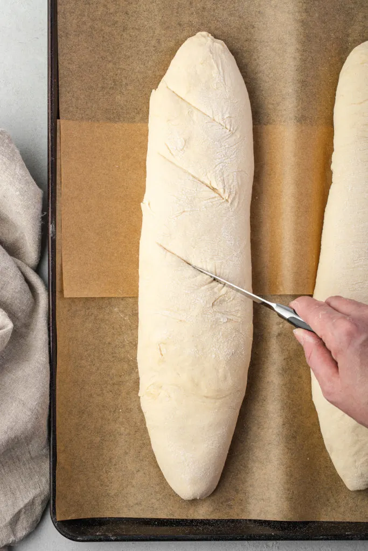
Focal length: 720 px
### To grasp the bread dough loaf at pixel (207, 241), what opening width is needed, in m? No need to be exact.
0.09 m.

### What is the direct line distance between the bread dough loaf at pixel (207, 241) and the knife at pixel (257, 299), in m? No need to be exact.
0.07 m.

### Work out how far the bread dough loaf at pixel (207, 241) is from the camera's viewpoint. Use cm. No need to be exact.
56 cm.

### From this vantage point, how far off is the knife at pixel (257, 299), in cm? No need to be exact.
52 cm.

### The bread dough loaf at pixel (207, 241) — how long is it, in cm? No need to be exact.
37 cm.

